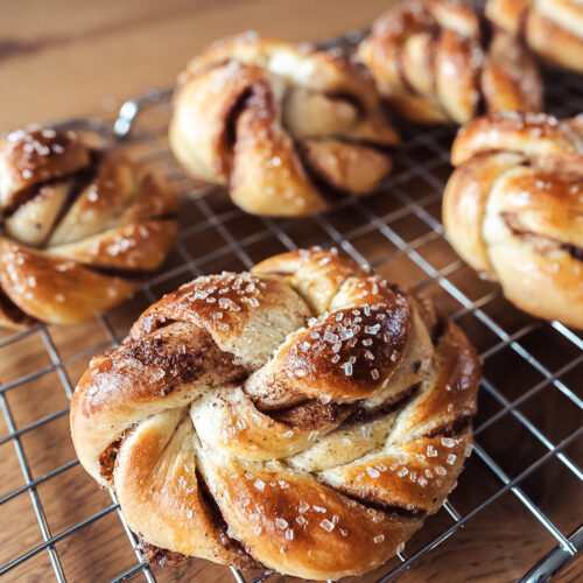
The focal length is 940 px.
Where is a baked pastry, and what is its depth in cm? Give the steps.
Pixel: (279, 125)
Endpoints: (174, 99), (391, 155)
Size in the image = √((391 − 174)² + (155 − 99)²) = 224 px
Physical size ≈ 9.0 cm
Depth = focal length × physical size / size in the image = 940 × 9.0 / 224 = 37.8 cm
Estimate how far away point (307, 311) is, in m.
0.301
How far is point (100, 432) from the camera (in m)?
0.282
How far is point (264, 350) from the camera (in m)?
0.289
